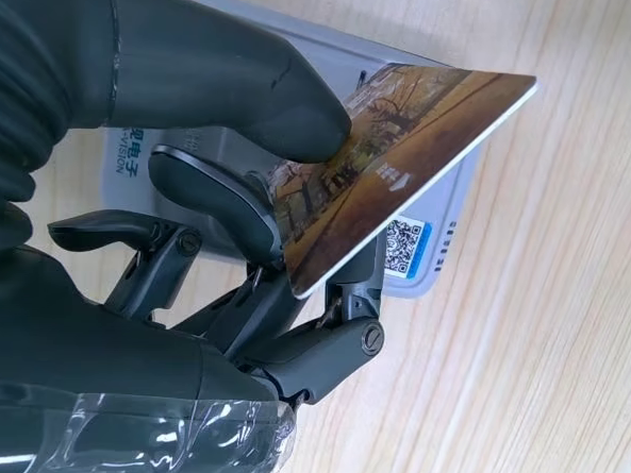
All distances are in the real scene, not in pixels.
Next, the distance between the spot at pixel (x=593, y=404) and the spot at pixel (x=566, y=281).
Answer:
Approx. 9 cm.
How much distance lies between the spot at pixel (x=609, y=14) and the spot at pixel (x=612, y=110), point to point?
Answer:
Approx. 4 cm.
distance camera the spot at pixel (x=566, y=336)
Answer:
Approx. 25 cm.
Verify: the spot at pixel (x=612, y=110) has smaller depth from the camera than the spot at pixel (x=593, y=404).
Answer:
Yes.
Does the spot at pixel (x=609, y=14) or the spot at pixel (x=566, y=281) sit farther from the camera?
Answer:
The spot at pixel (x=566, y=281).
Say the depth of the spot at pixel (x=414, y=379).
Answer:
Approx. 25 cm.
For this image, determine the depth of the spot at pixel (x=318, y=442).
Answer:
Approx. 25 cm.
